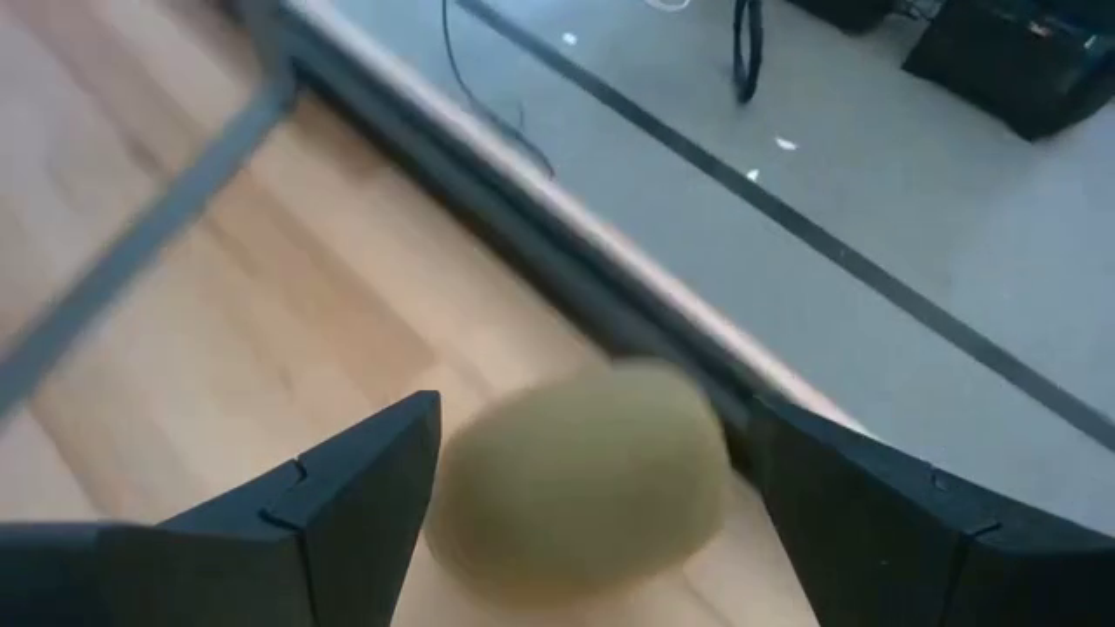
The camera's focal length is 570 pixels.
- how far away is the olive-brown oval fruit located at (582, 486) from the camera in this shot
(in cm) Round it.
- 11 centimeters.
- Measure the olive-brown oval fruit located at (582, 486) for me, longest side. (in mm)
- 68 millimeters.
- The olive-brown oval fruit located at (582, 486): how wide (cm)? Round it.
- 4 centimeters.
